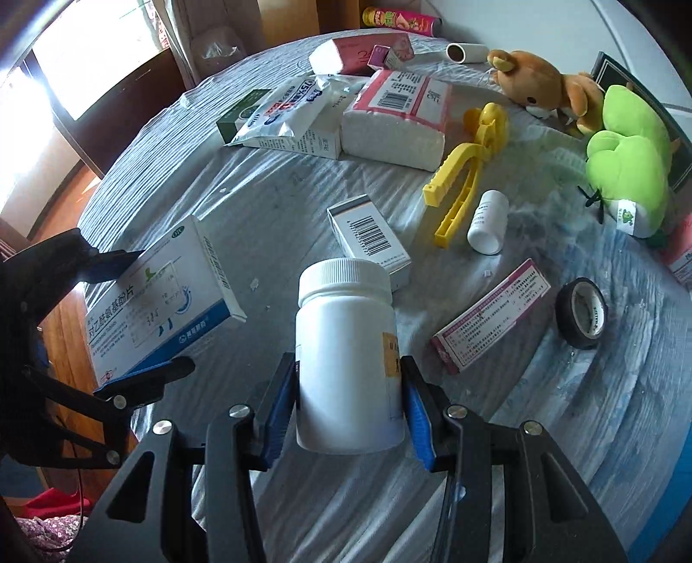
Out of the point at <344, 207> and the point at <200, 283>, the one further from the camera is the point at <344, 207>.
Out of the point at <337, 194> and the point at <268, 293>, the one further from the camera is the point at <337, 194>.
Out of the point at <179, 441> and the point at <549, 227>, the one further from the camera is the point at <549, 227>.
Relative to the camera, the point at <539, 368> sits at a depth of 146 mm.
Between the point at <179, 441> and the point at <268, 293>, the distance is 128 mm.
